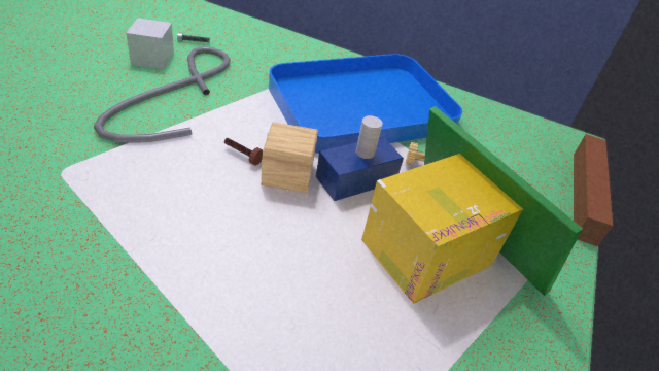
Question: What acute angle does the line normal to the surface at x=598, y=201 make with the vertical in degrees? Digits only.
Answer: 0

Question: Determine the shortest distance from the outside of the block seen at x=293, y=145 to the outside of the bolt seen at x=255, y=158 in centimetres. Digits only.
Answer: 0.4

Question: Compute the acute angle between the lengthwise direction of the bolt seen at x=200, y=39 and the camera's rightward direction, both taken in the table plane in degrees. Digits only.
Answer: 2

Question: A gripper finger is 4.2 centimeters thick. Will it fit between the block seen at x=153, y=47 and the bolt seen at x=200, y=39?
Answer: Nope.

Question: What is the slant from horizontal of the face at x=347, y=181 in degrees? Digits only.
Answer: 90

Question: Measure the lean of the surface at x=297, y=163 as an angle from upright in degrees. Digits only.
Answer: 0

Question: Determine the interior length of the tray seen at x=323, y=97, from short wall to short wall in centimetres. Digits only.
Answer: 16.1

